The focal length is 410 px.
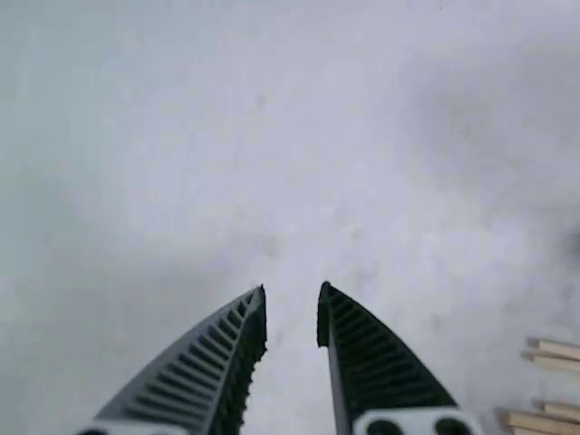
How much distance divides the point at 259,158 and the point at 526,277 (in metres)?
0.147

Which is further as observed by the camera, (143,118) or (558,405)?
(143,118)

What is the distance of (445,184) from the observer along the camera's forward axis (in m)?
0.215

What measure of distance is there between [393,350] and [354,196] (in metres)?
0.127

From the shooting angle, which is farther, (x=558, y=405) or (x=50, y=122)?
(x=50, y=122)

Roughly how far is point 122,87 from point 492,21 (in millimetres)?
229

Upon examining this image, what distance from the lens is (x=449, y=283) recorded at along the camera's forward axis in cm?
19.6

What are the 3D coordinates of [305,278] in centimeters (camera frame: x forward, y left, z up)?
(20.1, -0.8, -3.0)

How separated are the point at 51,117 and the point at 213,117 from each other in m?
0.098

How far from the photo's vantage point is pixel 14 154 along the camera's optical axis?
23.7 cm

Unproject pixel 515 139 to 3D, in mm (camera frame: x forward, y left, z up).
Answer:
(221, -121, 43)

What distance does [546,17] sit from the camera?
24.9 centimetres

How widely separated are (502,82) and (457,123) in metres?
0.039

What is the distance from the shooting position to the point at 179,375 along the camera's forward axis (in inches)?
3.51

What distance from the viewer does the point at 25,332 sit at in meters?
0.200

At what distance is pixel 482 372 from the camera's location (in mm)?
182

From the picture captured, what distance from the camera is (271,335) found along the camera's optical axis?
7.59 inches

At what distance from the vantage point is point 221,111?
23.9 centimetres

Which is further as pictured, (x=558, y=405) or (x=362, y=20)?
(x=362, y=20)

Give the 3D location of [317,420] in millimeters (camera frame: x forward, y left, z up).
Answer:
(179, -12, -88)

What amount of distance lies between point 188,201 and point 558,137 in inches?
7.95
